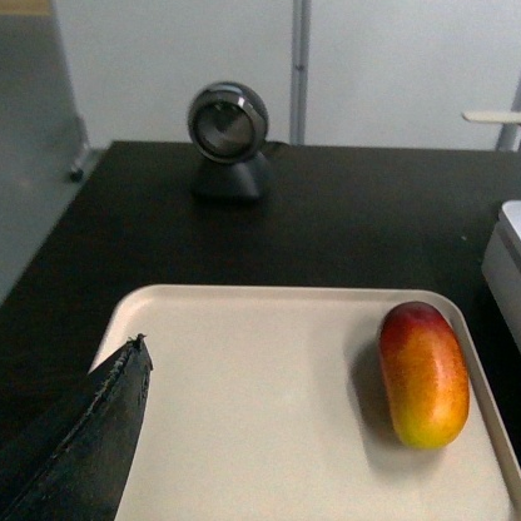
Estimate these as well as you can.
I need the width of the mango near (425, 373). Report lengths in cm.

I'd say 5.5 cm.

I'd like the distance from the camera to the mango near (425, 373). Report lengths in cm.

Approximately 33.2 cm.

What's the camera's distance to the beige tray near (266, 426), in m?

The depth is 0.356 m.

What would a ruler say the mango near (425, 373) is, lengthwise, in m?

Estimated 0.107 m.

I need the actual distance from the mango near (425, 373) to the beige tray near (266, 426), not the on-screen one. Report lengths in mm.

Roughly 118 mm in a straight line.

